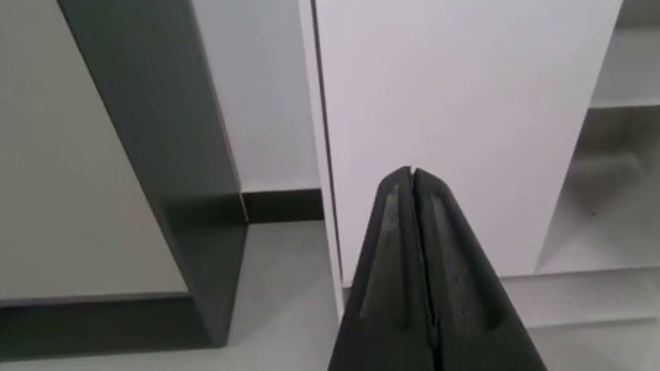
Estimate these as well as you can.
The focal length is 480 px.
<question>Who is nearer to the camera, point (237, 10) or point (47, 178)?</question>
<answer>point (47, 178)</answer>
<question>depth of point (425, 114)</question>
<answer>368mm</answer>
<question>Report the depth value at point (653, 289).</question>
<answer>563mm</answer>
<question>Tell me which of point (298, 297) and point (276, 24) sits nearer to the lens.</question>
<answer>point (276, 24)</answer>
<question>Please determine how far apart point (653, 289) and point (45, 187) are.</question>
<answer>673mm</answer>
